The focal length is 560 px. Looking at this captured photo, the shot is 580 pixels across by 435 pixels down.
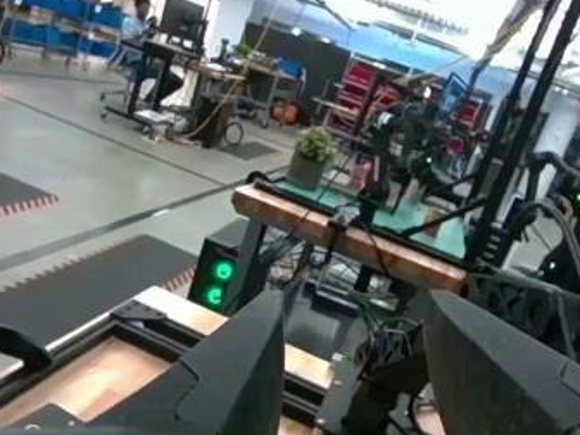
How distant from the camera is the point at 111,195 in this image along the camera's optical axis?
4.06 meters

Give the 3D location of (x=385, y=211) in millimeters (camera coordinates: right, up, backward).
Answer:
(363, 23, -2103)

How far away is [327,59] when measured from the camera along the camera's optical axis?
5.82 meters

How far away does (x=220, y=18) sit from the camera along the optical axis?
6070 millimetres

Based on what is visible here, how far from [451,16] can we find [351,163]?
3735mm

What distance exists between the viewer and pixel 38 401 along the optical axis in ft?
2.04

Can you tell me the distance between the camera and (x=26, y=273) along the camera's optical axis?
2734mm

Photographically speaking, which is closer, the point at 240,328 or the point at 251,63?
the point at 240,328

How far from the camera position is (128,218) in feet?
12.42

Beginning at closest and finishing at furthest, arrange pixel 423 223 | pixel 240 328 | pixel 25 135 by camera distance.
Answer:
1. pixel 240 328
2. pixel 423 223
3. pixel 25 135

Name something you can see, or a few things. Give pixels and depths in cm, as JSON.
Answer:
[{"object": "table", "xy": [397, 258], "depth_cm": 172.8}]

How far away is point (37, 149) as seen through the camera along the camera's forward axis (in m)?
4.49

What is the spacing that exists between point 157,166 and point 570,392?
203.99 inches

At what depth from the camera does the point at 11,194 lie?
11.673ft

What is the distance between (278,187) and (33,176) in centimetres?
258.2

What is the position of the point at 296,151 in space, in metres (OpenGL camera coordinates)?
(0.026, 0.263, -2.217)

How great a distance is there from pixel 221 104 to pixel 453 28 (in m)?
2.44

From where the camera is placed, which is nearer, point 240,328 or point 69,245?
point 240,328
